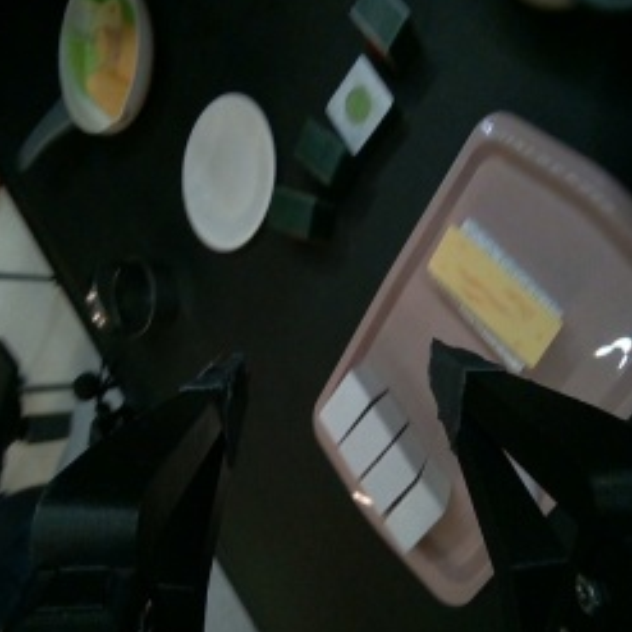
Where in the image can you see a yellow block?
[497, 295]

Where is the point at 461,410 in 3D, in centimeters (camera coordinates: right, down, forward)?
(4.4, 2.2, 12.2)

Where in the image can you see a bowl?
[103, 49]

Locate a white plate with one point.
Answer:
(236, 167)

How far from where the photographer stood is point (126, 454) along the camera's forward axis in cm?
8.4

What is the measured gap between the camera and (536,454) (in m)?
0.086

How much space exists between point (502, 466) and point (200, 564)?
8.6 centimetres

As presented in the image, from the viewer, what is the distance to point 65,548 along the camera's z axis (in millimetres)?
70

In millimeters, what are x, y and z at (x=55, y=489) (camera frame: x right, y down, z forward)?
(-48, 24, 74)

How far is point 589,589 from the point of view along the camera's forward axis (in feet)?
0.238

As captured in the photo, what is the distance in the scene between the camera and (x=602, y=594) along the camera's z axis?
0.069 metres

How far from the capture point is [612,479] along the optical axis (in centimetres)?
7.1

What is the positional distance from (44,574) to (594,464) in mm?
100

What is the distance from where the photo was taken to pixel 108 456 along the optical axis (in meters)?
0.083

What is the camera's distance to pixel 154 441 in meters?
0.088

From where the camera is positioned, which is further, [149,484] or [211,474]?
[211,474]

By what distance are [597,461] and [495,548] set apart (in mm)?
42

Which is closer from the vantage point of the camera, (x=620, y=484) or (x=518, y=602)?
(x=620, y=484)

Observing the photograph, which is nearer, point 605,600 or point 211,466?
point 605,600

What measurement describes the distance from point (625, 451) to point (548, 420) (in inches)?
0.57
